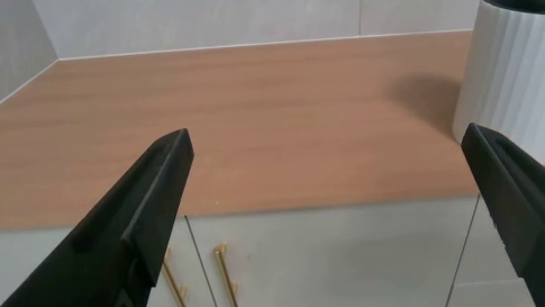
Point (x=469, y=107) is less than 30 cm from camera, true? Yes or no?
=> No
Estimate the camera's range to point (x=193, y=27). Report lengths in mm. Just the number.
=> 933
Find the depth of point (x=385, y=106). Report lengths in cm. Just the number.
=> 62.8
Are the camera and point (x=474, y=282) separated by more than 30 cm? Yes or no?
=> Yes
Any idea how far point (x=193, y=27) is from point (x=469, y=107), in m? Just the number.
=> 0.693
